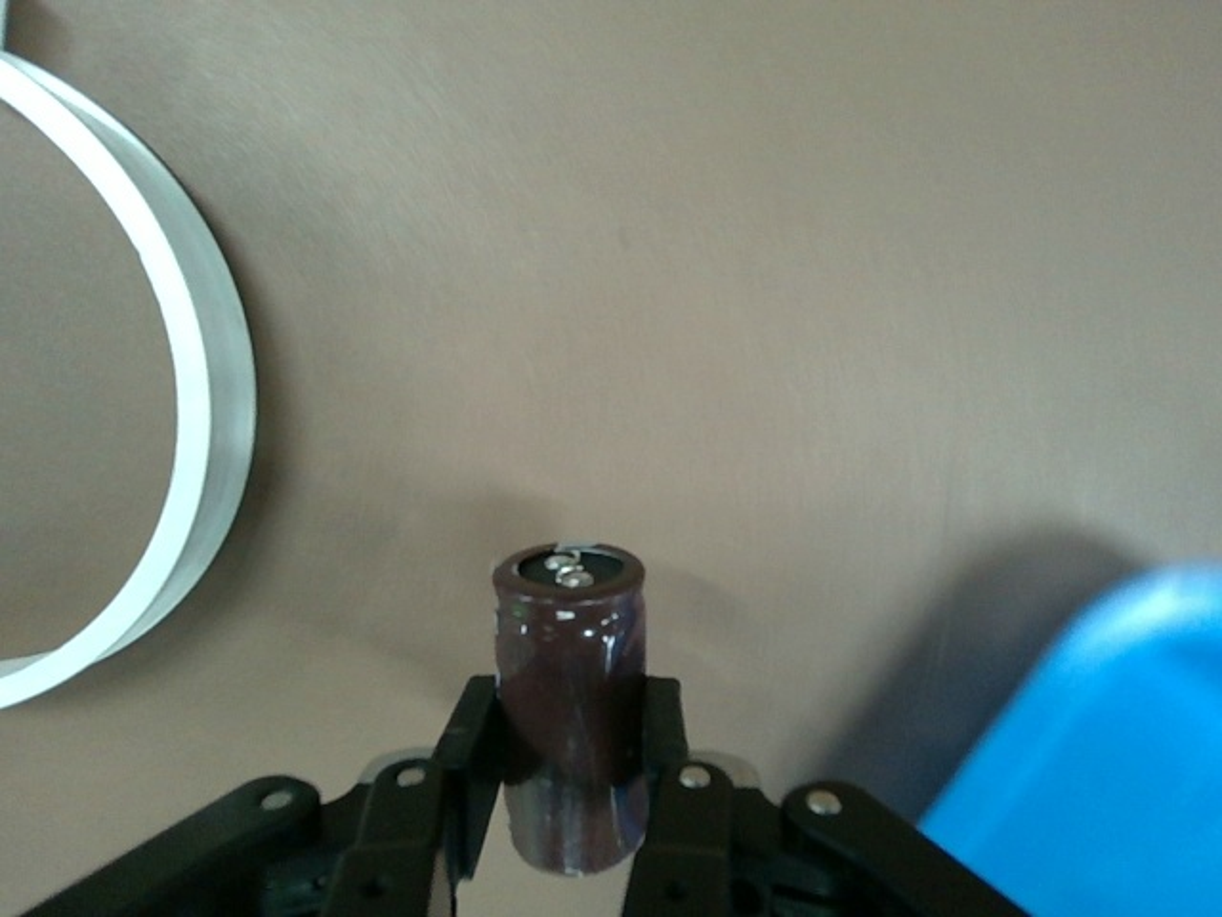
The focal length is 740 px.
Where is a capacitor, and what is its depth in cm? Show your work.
Position in the image: (571, 698)
Opposite edges: (568, 545), (574, 875)
Size in pixels = sqrt((574 - 568)^2 + (875 - 545)^2) = 330 px
Physical size: about 6.3 cm
Depth = focal length * physical size / size in pixels = 740 * 6.3 / 330 = 14.1 cm
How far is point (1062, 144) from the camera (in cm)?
18.0
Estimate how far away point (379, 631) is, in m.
0.197
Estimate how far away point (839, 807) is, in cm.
10.7
